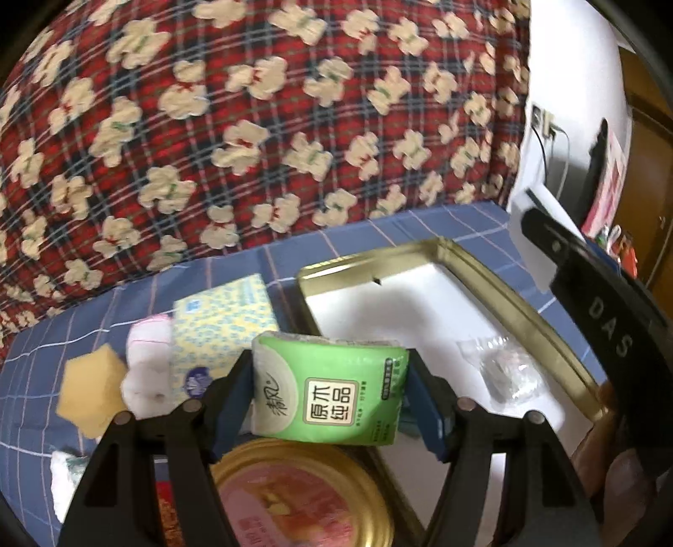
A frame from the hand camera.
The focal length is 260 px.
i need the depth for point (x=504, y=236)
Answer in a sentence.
The z-distance from the camera to point (x=504, y=236) is 39.6 cm.
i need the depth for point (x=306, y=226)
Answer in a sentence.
The z-distance from the camera to point (x=306, y=226) is 40.8 cm.
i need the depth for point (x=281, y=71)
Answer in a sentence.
The z-distance from the camera to point (x=281, y=71) is 22.8 cm.
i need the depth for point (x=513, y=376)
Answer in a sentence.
The z-distance from the camera to point (x=513, y=376) is 17.2 cm.
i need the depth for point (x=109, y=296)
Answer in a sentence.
The z-distance from the camera to point (x=109, y=296) is 29.3 cm.
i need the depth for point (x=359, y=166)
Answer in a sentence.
The z-distance from the camera to point (x=359, y=166) is 37.2 cm.
